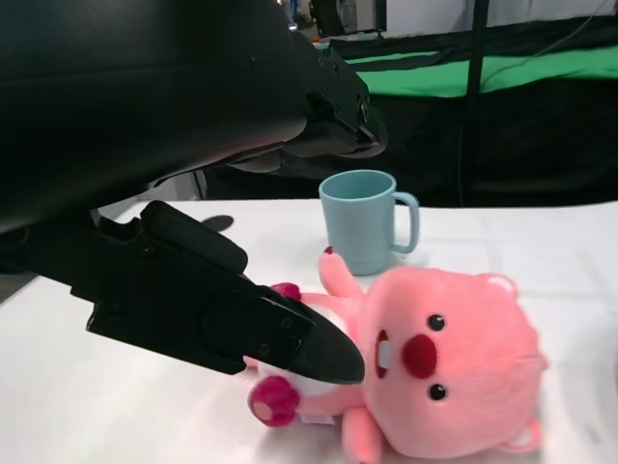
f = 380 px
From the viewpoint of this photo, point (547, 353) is thirty centimetres away.
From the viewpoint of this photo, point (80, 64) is six centimetres away.
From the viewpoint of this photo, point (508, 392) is twenty-one centimetres away.
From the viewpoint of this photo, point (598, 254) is thirty-nine centimetres away.
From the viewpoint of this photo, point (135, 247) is nine centimetres away.
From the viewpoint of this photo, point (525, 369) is twenty-one centimetres away.
